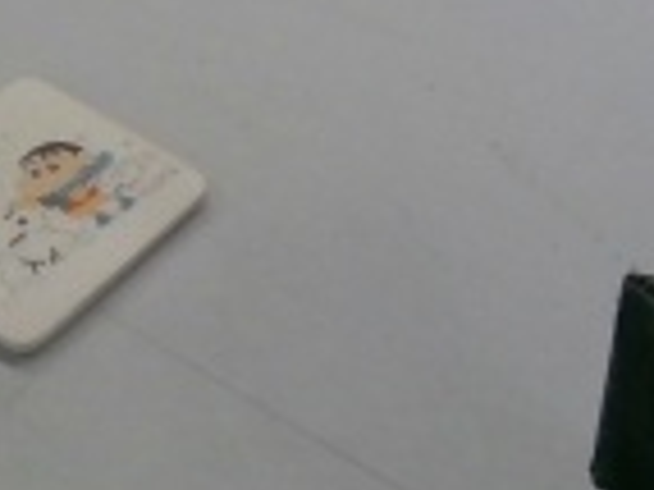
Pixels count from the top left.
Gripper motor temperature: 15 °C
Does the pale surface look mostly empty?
Yes, mostly empty.
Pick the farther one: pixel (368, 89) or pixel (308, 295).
pixel (368, 89)
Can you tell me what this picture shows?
A pale square item with rounded corners and a cartoon print lies on a light grey surface, with a dark object partly visible at the right edge.
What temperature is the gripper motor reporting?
The gripper motor is reporting 15 °C.
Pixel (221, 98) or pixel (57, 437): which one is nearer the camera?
pixel (57, 437)
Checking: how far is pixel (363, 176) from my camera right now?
225 mm
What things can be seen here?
A cartoon-printed square, a dark object, and a grey surface.
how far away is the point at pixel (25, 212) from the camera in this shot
200 mm
